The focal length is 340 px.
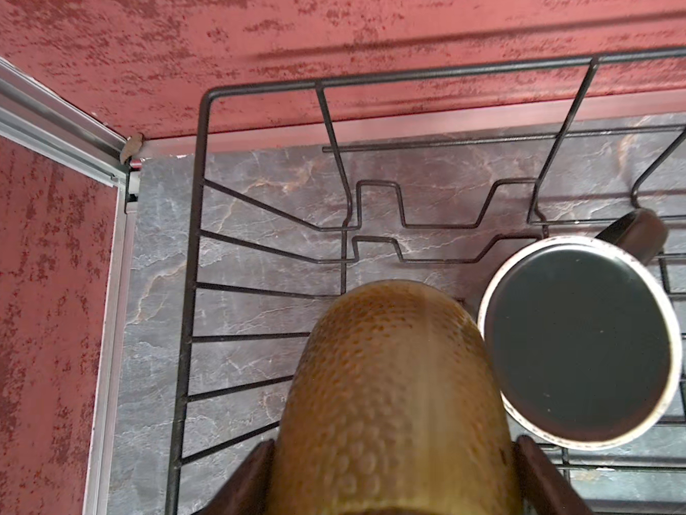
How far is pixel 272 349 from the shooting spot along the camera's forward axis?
0.29 metres

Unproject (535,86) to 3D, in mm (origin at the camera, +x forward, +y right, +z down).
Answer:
(264, 159, -132)

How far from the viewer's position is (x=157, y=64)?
0.910 ft

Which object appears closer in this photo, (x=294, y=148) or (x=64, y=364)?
(x=294, y=148)

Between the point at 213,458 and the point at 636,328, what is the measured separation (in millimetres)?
293

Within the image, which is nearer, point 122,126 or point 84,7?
point 84,7

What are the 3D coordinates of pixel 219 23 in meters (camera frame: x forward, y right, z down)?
(0.237, -0.077, -0.141)

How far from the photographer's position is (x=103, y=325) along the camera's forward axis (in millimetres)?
383

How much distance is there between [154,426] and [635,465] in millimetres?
359

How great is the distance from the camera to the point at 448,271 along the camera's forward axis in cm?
26.2

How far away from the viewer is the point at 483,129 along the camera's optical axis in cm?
27.7

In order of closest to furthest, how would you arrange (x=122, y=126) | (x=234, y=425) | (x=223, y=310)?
1. (x=234, y=425)
2. (x=223, y=310)
3. (x=122, y=126)

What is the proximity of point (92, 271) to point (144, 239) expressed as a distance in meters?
0.09

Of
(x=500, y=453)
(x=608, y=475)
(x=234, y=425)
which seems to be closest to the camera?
(x=500, y=453)

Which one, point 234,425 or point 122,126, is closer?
point 234,425

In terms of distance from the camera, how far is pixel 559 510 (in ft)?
0.21

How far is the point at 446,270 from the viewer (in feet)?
0.86

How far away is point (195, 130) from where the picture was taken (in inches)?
14.36

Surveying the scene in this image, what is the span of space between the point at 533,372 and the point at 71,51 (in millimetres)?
349

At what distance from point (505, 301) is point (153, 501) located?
0.30m

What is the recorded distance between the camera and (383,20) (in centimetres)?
22.3

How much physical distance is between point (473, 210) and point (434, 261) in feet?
0.17

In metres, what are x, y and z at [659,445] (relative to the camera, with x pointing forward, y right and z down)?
(0.205, 0.218, 0.121)
